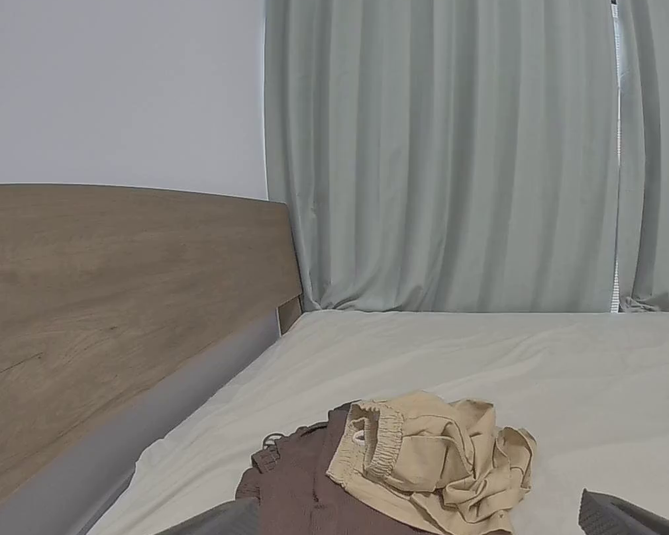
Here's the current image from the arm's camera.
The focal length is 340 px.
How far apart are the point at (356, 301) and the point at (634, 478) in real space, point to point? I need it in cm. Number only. 123.8
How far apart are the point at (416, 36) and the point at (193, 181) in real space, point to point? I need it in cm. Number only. 106.1
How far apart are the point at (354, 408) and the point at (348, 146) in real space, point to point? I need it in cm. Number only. 117.1
